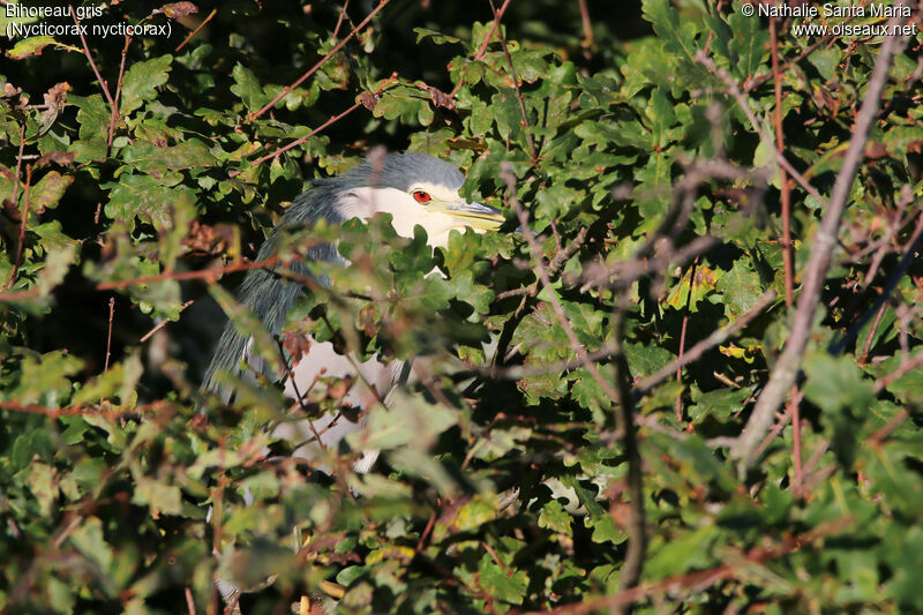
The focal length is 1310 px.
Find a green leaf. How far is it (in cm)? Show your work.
Location: (143, 82)
Edge pixels: (119, 112), (167, 54)
Size in pixels = √((167 − 119)² + (112 − 54)²) = 75 px
Real size ≈ 5.8 cm
Depth = focal length × real size ÷ size in pixels = 1310 × 5.8 ÷ 75 = 101.3 cm
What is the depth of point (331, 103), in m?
1.197
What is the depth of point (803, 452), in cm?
74.1
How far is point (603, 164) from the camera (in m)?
0.857
